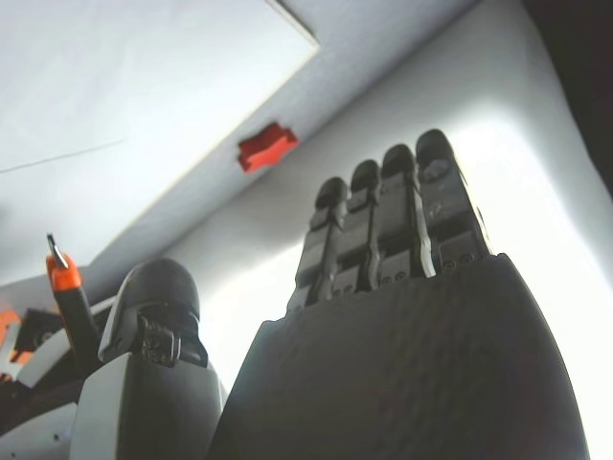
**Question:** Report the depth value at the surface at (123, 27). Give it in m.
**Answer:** 0.114 m.

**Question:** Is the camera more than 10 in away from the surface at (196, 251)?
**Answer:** Yes.

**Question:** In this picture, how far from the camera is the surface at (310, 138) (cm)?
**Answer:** 38.9 cm.

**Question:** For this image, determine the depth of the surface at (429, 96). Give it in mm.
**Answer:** 340 mm.

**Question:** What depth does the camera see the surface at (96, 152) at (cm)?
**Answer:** 17.2 cm.

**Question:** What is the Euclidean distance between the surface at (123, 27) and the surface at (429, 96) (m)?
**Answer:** 0.302 m.

